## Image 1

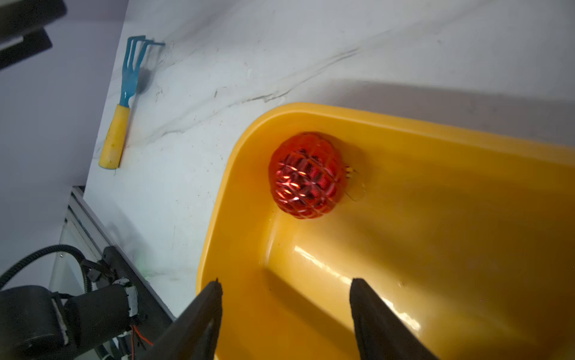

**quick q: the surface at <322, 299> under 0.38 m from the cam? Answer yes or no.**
yes

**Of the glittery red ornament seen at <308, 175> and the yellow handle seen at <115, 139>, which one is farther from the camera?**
yellow handle

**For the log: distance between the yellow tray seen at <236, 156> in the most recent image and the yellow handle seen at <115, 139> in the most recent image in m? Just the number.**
0.308

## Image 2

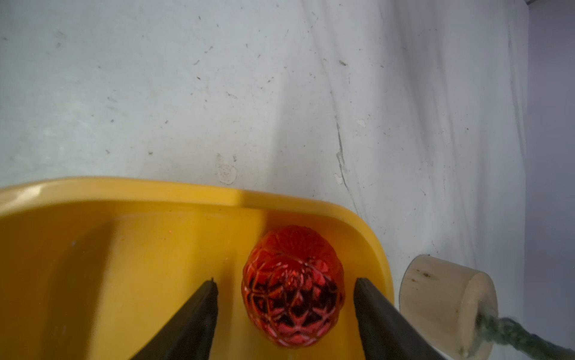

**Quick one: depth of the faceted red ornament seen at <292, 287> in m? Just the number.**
0.097

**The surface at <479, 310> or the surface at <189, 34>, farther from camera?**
surface at <479, 310>

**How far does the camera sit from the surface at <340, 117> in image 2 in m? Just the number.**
0.177

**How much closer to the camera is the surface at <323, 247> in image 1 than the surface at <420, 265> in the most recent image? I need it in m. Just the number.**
0.033

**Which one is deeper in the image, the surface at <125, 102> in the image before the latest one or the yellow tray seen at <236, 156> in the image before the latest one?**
surface at <125, 102> in the image before the latest one

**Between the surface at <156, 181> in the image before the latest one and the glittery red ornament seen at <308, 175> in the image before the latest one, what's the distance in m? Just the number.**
0.254

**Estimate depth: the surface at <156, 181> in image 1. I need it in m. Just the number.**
0.290

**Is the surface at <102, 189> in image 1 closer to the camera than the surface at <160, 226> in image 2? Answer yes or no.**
no

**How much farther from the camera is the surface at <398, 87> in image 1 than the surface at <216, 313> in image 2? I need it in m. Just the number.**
0.043

